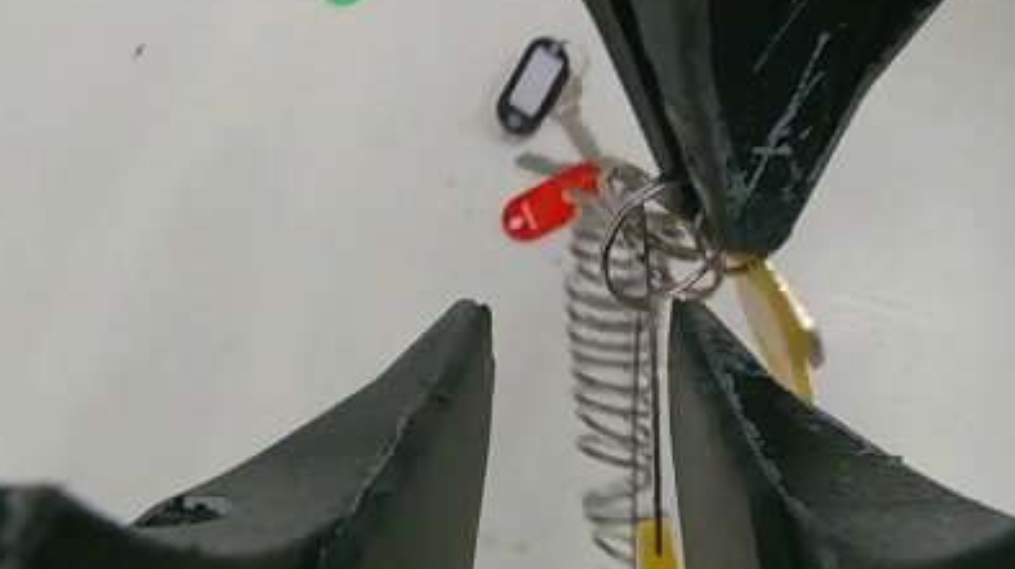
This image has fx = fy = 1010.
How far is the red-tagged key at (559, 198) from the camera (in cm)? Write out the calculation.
Physical size: about 4.6 cm
Edges: (505, 230), (598, 177)
Apparent size = sqrt((598 - 505)^2 + (230 - 177)^2) = 107 px
Depth = focal length * physical size / apparent size = 1010 * 4.6 / 107 = 43.4 cm
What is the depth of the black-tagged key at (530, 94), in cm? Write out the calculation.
Physical size: about 4.7 cm
Edges: (510, 132), (559, 41)
Apparent size = sqrt((559 - 510)^2 + (132 - 41)^2) = 103 px
Depth = focal length * physical size / apparent size = 1010 * 4.7 / 103 = 46.1 cm
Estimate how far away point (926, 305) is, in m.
0.387
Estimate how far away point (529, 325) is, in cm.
41.2
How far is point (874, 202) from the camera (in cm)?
40.9
